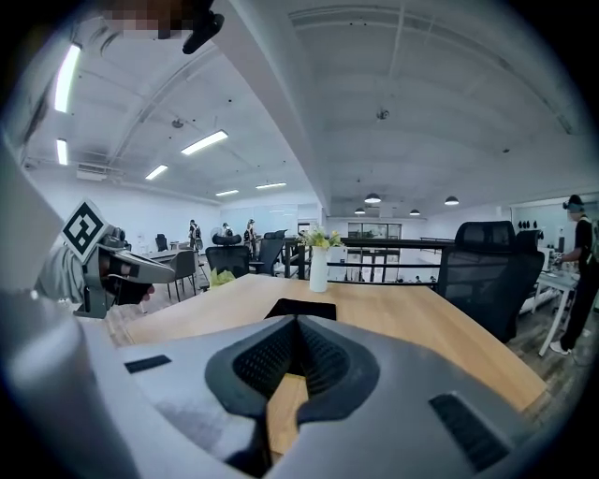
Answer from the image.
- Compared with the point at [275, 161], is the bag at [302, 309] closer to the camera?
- Yes.
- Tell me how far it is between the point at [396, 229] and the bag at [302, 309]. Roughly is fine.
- My estimate is 694 cm.
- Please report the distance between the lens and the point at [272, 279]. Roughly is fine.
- Somewhere near 90 cm.
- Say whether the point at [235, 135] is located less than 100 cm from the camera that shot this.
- No.
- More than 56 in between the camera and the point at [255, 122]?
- Yes.
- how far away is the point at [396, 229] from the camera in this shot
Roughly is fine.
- Close to 574 cm.
